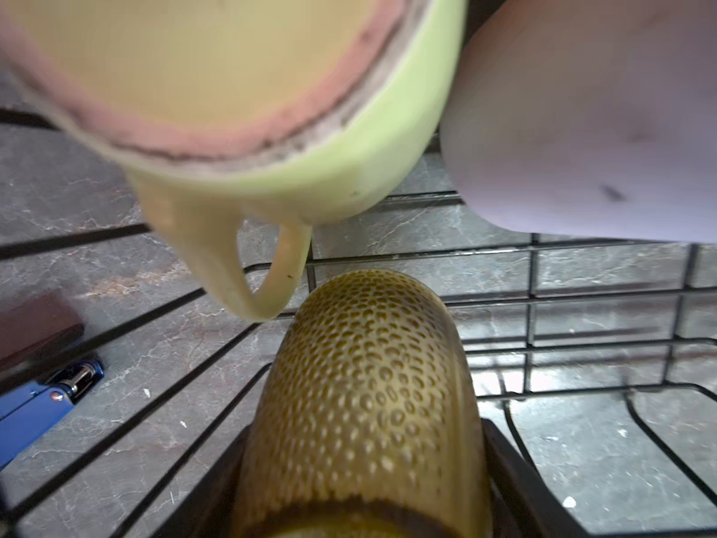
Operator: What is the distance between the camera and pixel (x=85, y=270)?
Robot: 17.5 cm
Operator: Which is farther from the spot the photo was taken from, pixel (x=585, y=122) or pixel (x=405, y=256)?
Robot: Pixel (x=405, y=256)
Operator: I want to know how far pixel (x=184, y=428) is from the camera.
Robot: 19.8 cm
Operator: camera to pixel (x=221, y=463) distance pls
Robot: 6.9 cm
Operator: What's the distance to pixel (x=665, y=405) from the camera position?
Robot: 18.7 cm
